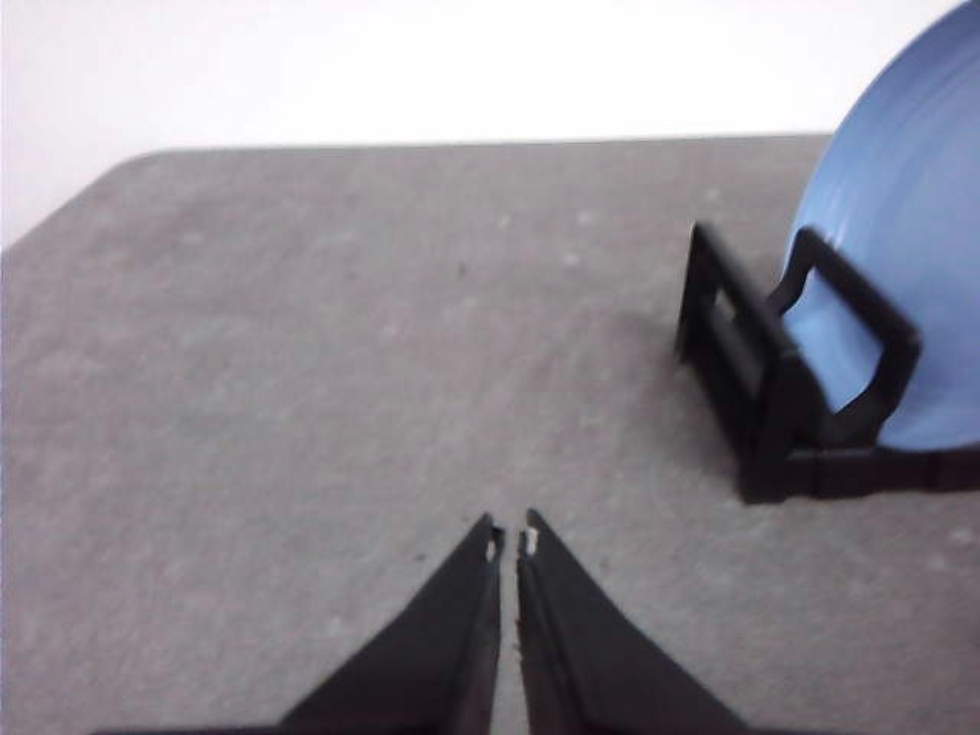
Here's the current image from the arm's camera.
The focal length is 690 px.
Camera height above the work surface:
22.3 cm.
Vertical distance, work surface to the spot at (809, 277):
5.1 cm.
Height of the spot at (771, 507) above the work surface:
0.0 cm.
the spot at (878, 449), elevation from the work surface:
2.2 cm.
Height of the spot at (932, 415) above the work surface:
3.5 cm.
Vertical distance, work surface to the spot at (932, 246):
7.2 cm.
